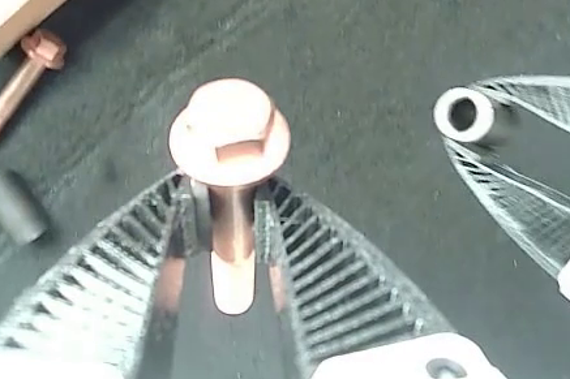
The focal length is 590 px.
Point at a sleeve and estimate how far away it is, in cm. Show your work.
Position in the image: (449, 106)
Opposite edges: (454, 138), (474, 91)
Apparent size = √((474 − 454)² + (138 − 91)²) = 51 px
Actual size ≈ 1.7 cm
Depth = focal length × actual size ÷ apparent size = 590 × 1.7 ÷ 51 = 19.7 cm
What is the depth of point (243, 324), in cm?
29.5
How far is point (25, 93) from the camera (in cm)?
29.0
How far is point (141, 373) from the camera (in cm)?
8.1
